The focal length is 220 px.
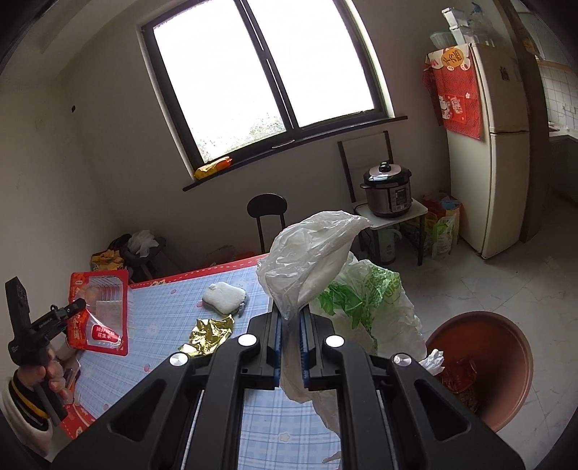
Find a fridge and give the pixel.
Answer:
(484, 152)

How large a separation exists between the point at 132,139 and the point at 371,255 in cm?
185.7

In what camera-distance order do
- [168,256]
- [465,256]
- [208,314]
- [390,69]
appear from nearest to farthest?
[208,314] → [390,69] → [465,256] → [168,256]

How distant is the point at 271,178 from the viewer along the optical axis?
1.386 m

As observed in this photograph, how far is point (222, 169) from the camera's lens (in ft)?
4.318

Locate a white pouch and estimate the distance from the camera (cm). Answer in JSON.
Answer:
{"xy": [224, 298], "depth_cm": 55.3}

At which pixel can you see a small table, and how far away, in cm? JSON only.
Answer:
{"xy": [408, 214], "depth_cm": 113.1}

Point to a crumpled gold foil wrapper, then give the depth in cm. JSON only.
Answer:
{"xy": [210, 334], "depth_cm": 46.7}

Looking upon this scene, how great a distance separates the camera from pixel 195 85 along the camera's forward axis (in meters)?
1.138

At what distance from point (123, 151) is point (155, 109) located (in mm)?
395

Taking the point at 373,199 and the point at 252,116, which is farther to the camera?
the point at 252,116

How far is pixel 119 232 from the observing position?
1.459 metres

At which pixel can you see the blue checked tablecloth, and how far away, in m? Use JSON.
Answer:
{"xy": [163, 325], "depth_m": 0.563}

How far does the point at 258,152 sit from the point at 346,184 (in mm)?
632

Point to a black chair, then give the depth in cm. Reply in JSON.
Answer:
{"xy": [267, 210], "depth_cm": 114.9}

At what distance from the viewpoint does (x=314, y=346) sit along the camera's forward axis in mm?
75

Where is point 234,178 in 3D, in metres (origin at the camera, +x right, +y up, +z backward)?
(-0.345, 0.398, -1.364)

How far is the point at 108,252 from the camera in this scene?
118.5 centimetres

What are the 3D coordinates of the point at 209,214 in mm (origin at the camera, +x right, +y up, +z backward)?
(-544, 181, -1469)

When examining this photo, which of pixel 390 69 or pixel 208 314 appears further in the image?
pixel 390 69

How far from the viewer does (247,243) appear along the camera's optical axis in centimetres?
160.4

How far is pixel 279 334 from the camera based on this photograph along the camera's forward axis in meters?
0.085

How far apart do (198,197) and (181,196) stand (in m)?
0.125
